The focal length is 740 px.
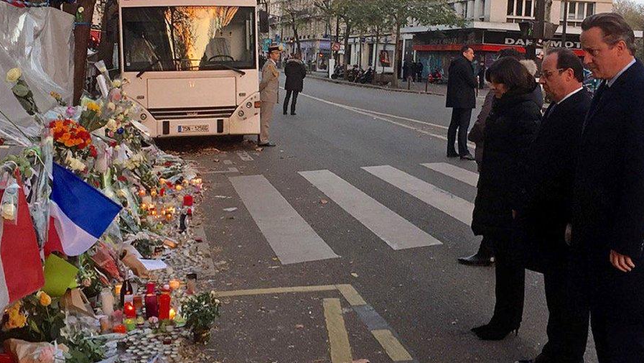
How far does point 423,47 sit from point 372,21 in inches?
525

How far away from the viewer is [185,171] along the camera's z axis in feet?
36.6

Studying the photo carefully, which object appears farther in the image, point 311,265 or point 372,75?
point 372,75

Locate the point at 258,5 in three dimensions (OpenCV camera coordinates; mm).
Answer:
(-1255, -3495, 14761)

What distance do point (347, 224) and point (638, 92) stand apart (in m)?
5.08

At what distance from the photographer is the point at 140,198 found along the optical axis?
26.2 ft

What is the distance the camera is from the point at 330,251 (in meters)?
7.19

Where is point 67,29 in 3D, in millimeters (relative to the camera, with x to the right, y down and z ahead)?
(-4415, -2637, 12871)

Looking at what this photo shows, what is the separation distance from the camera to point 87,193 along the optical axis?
451 cm

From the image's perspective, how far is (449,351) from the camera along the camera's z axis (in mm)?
4826

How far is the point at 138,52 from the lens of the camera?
1371cm

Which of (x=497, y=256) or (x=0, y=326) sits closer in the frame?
(x=0, y=326)

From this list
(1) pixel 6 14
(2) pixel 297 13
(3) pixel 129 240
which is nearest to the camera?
(3) pixel 129 240

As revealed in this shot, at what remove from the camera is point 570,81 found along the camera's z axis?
4.10 m

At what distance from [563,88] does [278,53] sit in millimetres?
11532

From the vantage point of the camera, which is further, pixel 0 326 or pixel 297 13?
pixel 297 13

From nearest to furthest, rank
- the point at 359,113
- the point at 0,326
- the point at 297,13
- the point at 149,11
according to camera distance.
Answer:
the point at 0,326 < the point at 149,11 < the point at 359,113 < the point at 297,13

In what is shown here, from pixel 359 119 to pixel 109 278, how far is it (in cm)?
1551

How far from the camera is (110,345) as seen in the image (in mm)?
4466

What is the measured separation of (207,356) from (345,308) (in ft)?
4.37

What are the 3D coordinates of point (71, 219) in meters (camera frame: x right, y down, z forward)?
(-1.47, 0.22, 4.36)

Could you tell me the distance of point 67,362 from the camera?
3898mm

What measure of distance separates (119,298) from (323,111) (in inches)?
725
